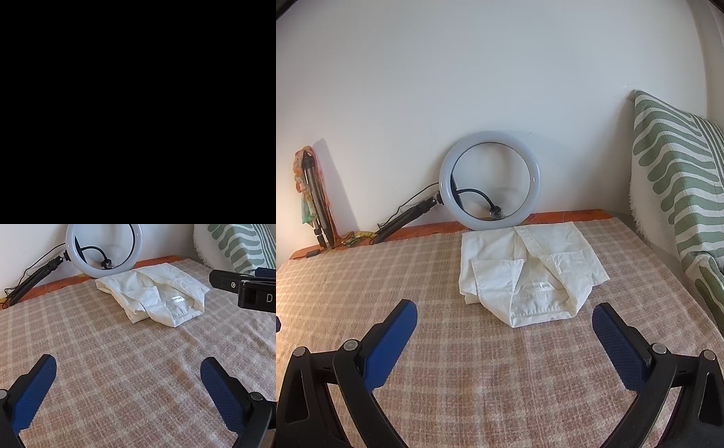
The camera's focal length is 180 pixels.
range to the point at (197, 431) (millimetres): 216
the point at (143, 405) z-depth (millimetres): 252
depth at the point at (155, 384) (millimetres): 281
the checked bedspread at (97, 371) depth (from camera) (millimetres): 300
nearer the camera, the point at (1, 242) or the point at (149, 227): point at (1, 242)
the point at (165, 395) vs the point at (66, 350) nearer: point at (165, 395)
dist the checked bedspread at (97, 371) to the point at (155, 384) (millimetres): 101
